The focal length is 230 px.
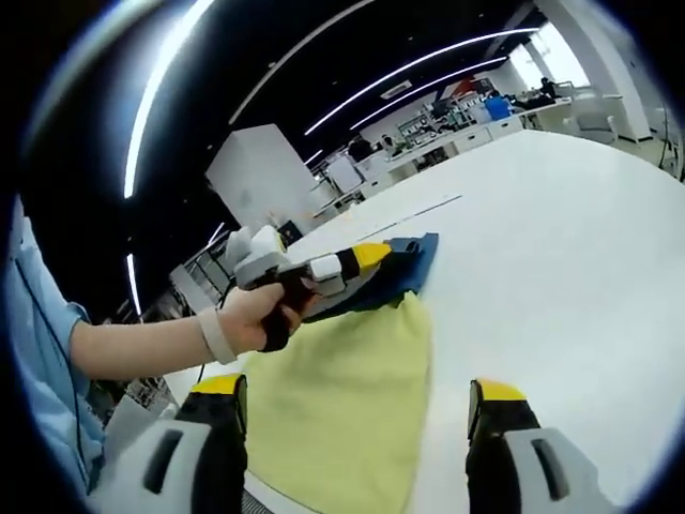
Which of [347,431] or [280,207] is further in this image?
[280,207]

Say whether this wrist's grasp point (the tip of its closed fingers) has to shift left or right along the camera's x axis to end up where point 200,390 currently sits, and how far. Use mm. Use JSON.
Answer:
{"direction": "left", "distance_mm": 82}

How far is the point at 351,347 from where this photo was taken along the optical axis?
24.7 centimetres

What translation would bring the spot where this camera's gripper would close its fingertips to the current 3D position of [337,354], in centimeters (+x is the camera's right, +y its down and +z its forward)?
(-3.1, 3.7, 12.1)

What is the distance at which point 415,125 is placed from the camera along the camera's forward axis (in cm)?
496.8

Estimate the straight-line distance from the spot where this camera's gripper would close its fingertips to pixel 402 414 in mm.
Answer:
55

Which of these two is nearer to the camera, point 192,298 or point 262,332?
point 262,332

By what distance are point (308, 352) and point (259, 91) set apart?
10.746 ft

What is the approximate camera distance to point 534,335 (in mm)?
124

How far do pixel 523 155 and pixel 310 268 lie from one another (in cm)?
60.4

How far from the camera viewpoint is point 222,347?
0.623 feet

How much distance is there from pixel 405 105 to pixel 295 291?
268.92 inches

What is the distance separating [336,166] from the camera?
7.795ft

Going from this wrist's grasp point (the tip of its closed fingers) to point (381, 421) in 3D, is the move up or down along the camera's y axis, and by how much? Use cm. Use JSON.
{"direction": "down", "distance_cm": 5.7}

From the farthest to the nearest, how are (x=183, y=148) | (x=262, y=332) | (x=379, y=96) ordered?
(x=379, y=96) > (x=183, y=148) > (x=262, y=332)

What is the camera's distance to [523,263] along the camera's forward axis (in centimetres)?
18.2

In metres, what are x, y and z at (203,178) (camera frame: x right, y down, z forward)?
(-2.593, -1.661, 2.999)

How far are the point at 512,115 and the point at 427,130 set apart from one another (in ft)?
13.417

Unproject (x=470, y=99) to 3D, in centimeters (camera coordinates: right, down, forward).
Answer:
(285.4, -432.9, 375.0)

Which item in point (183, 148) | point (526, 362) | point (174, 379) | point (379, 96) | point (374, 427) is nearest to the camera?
point (526, 362)

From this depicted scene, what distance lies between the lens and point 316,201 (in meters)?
2.730

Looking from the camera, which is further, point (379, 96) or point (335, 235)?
point (379, 96)

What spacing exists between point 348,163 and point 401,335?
8.179ft

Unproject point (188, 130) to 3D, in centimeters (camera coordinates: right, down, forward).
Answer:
(-212.8, -185.9, 185.9)

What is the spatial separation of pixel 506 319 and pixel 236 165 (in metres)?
3.435

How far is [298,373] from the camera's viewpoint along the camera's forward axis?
261mm

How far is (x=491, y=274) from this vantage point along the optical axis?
8.02 inches
